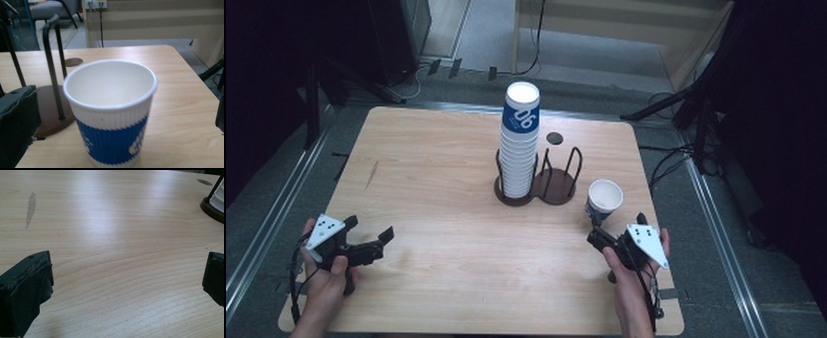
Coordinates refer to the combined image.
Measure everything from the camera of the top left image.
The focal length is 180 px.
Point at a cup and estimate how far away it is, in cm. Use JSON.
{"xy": [112, 114], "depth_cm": 12.7}
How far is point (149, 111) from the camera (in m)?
0.150
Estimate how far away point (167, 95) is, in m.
0.286
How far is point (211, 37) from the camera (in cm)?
155.9
